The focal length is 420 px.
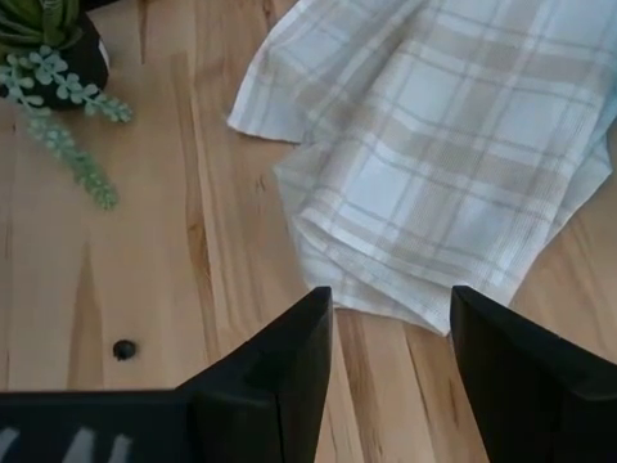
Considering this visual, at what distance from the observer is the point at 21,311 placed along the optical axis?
0.365 m

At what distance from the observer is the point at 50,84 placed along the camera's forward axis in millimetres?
348

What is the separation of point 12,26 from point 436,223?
1.090 feet

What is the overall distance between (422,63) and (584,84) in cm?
10.7

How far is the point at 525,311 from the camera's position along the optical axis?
254 mm

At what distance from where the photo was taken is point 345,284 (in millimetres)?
271

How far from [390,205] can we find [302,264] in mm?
71

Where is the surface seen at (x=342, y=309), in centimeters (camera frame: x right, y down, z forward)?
(2.5, 5.4, 28.9)

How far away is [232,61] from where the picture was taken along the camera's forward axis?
14.51 inches

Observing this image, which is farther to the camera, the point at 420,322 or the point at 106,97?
the point at 106,97

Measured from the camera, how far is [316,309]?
9.0 cm

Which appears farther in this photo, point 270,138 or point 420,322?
point 270,138

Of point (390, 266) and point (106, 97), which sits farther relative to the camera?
point (106, 97)

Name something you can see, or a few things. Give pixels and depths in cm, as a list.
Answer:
- white checked cloth [454,153]: 26.9 cm

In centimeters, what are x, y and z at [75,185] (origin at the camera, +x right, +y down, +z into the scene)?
(-19.9, -3.9, 38.2)

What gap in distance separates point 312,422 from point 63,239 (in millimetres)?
354

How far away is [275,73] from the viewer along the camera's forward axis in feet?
1.107

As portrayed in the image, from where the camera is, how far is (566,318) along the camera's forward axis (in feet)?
0.805
